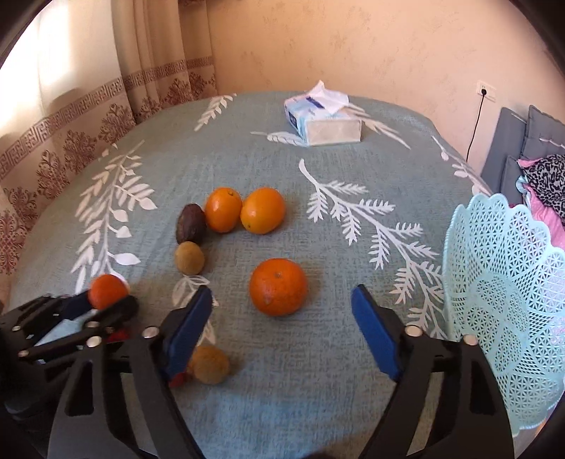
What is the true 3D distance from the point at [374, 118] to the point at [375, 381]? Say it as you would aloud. seventeen inches
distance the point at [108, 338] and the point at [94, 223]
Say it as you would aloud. eight inches
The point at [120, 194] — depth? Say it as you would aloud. ten inches
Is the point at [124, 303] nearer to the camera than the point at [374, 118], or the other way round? the point at [124, 303]
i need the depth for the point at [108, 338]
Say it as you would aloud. four inches
